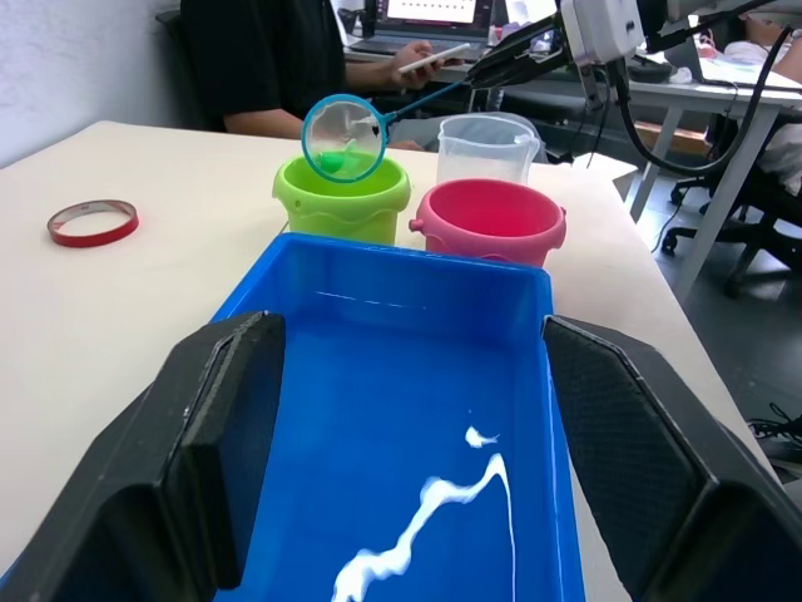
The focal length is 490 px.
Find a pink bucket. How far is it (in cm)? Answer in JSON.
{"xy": [499, 220], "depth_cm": 41.4}
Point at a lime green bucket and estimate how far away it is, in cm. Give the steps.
Pixel: (360, 210)
Edge pixels: (273, 187), (407, 204)
Size in pixels = √((407 − 273)² + (204 − 187)²) = 135 px
True size ≈ 10.6 cm
Depth = focal length × true size ÷ size in pixels = 490 × 10.6 ÷ 135 = 38.5 cm
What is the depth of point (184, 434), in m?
0.06
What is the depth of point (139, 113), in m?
0.87
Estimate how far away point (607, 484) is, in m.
0.07
